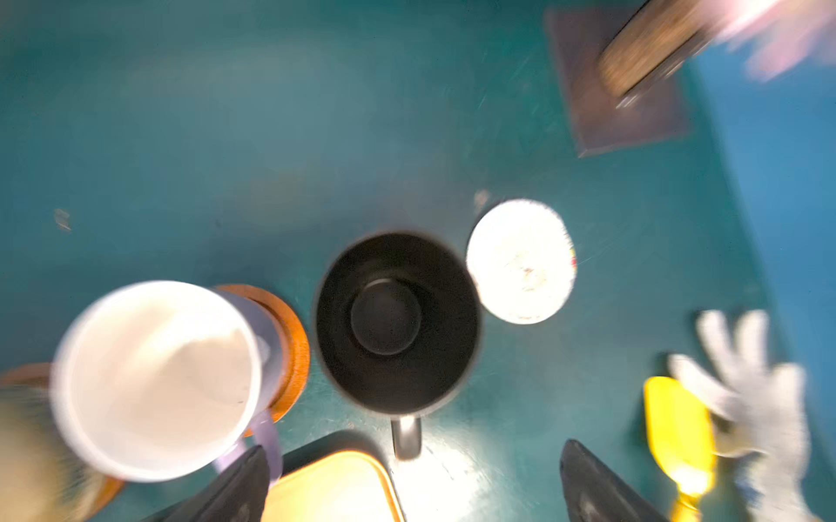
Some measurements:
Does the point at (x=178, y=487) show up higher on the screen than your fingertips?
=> no
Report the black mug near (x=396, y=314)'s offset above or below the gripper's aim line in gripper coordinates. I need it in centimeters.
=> 5.3 down
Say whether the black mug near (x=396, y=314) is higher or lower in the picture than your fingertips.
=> higher
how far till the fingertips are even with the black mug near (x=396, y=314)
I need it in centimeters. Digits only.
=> 14.1
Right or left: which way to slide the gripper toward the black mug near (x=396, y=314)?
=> left
